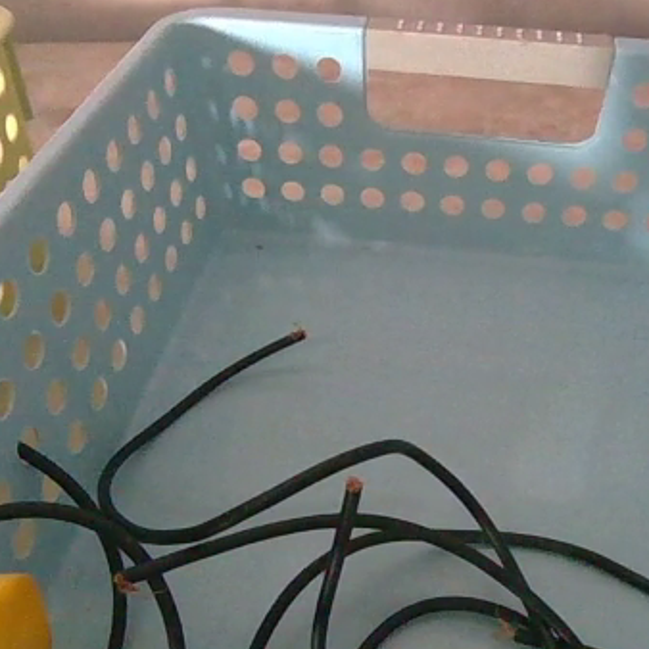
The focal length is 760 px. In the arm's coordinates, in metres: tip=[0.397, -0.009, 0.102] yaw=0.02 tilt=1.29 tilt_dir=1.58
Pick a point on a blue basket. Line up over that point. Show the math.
Blue basket: at (484, 183)
Where the gripper would land: below the picture
Gap right in the picture ≈ 0.026 m
Gap up in the picture ≈ 0.191 m
Picture right, in the arm's axes = (cos(yaw), sin(yaw)) = (cos(0.02), sin(0.02)) = (1.000, 0.020)
Picture up, in the arm's axes = (-sin(yaw), cos(yaw)) = (-0.020, 1.000)
Move = gap right · picture right + gap up · picture up = 0.026 · (1.000, 0.020) + 0.191 · (-0.020, 1.000) = (0.022, 0.192) m
Target = tip + move = (0.397, -0.009) + (0.022, 0.192) = (0.419, 0.183) m
Distance to move = √(0.022² + 0.192²) = 0.193 m
Lined up already (within 0.02 m)? 0.193 ≥ 0.02, so no
